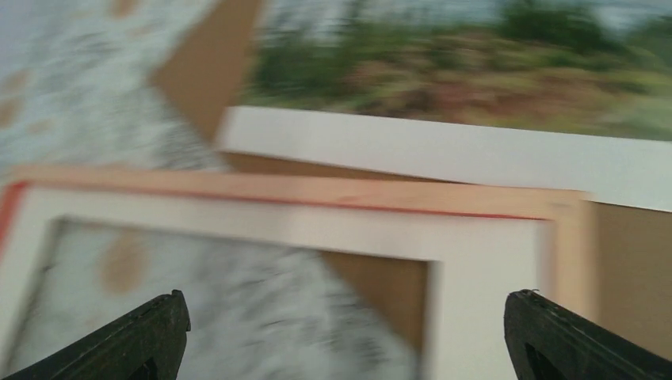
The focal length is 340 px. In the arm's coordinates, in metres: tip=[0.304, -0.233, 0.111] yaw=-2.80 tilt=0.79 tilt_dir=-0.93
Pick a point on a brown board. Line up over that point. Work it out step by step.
Brown board: pixel (199, 77)
Spot straight below the gripper: (399, 305)
Gap right in the image: about -0.152 m
Gap up in the image: about 0.179 m
Image right, in the arm's axes = (cos(yaw), sin(yaw)) = (cos(-2.80), sin(-2.80)) = (-0.942, -0.335)
Image up, in the arm's axes = (-sin(yaw), cos(yaw)) = (0.335, -0.942)
Move = gap right * image right + gap up * image up = -0.152 * (-0.942, -0.335) + 0.179 * (0.335, -0.942) = (0.203, -0.118) m
Target = tip + move = (0.304, -0.233) + (0.203, -0.118) = (0.507, -0.351) m
Length of the move = sqrt(0.203^2 + (-0.118)^2) = 0.235 m
Lined up before the move (within 0.02 m)? 0.235 >= 0.02, so no
